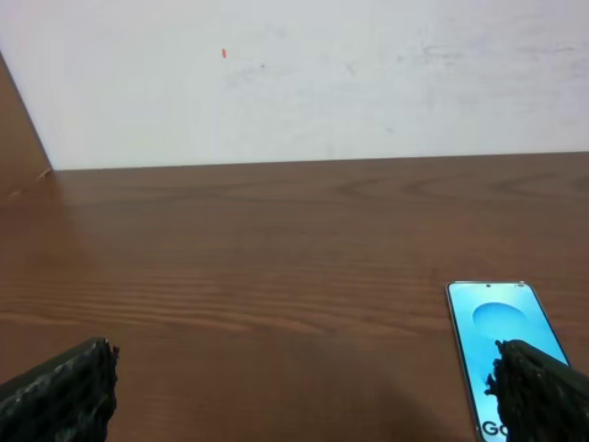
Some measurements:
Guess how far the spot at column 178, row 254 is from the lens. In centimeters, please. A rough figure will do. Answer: 44 centimeters
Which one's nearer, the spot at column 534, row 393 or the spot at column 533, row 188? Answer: the spot at column 534, row 393
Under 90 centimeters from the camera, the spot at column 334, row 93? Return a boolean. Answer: true
